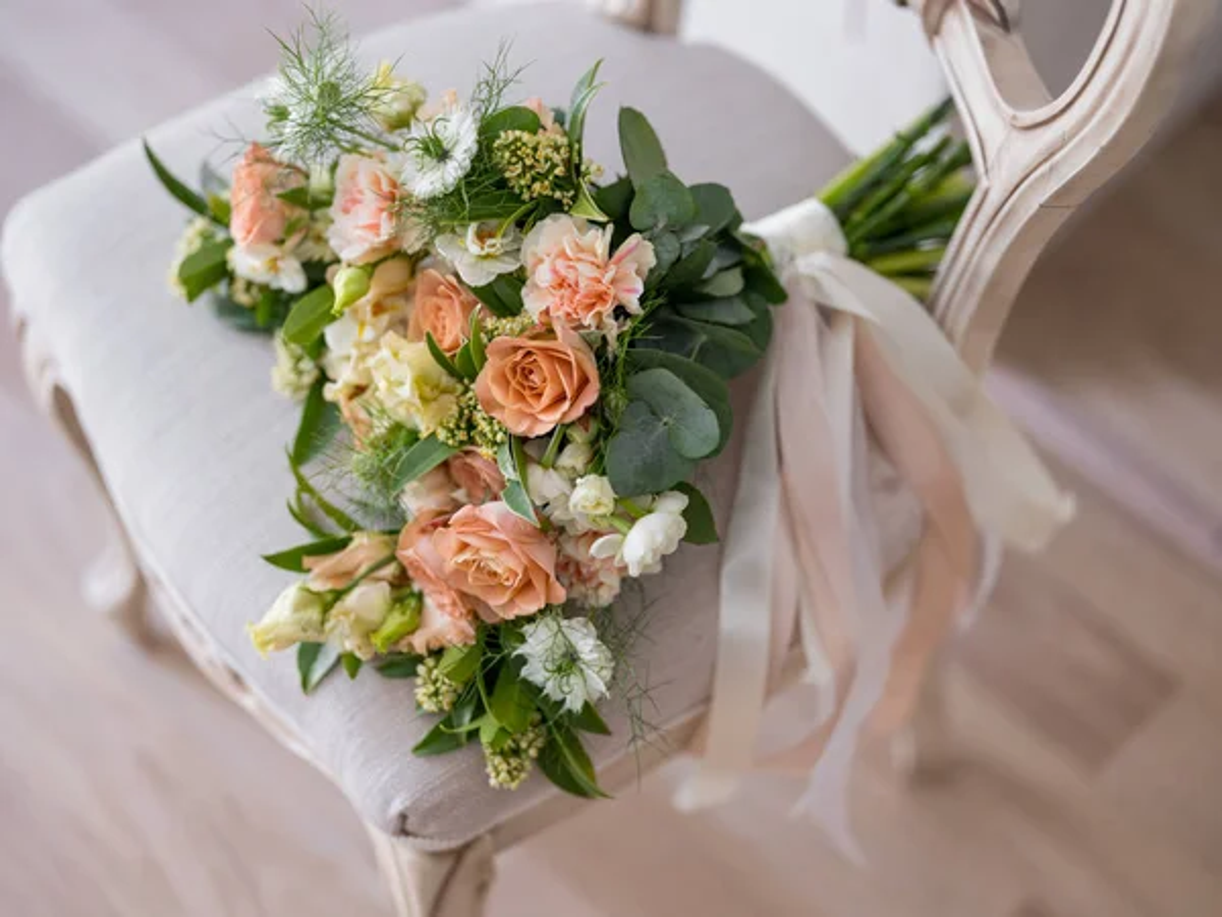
* **distance from camera to the bridal bouquet:** 34.7 inches
* **distance between the bridal bouquet at 483,380 and the spot at pixel 836,477:** 9.3 inches
* **distance the spot at pixel 233,471 to the spot at pixel 502,669:** 7.8 inches
* **the spot at pixel 233,471 camera depth:** 40.8 inches
* **depth at the spot at pixel 502,669:** 37.2 inches
* **camera-to-spot at pixel 516,257 distance:** 35.9 inches
* **the spot at pixel 836,477 observed depth:** 40.6 inches
